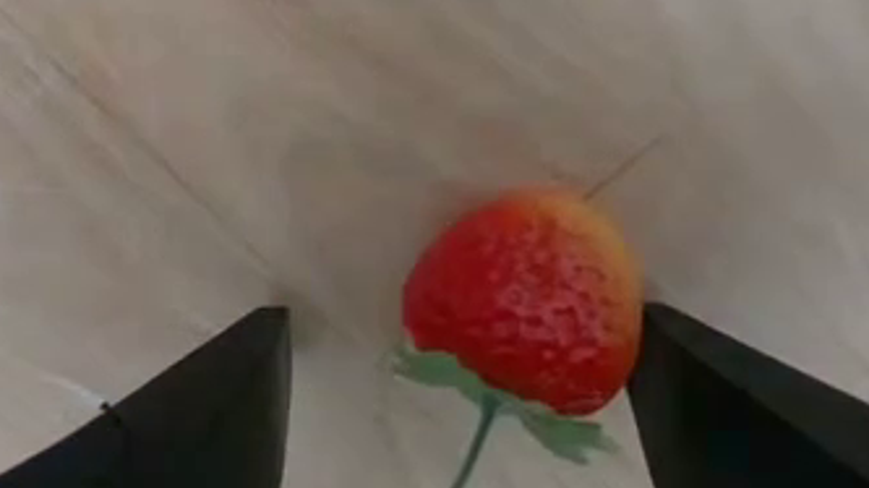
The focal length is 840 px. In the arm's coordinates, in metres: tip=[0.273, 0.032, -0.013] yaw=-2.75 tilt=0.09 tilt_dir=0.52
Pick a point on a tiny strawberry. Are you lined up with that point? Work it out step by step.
Tiny strawberry: at (523, 296)
Where the gripper would land: (457, 338)
Error right in the picture ≈ 0.007 m
Error up in the picture ≈ 0.014 m
Picture right, in the arm's axes = (cos(yaw), sin(yaw)) = (cos(-2.75), sin(-2.75)) = (-0.924, -0.382)
Picture up, in the arm's axes = (-sin(yaw), cos(yaw)) = (0.382, -0.924)
Move = error right × picture right + error up × picture up = 0.007 × (-0.924, -0.382) + 0.014 × (0.382, -0.924) = (-0.001, -0.016) m
New position = tip + move = (0.273, 0.032) + (-0.001, -0.016) = (0.272, 0.016) m
Distance to move = √((-0.001)² + (-0.016)²) = 0.016 m
Lined up (within 0.02 m)? 0.016 < 0.02, so yes
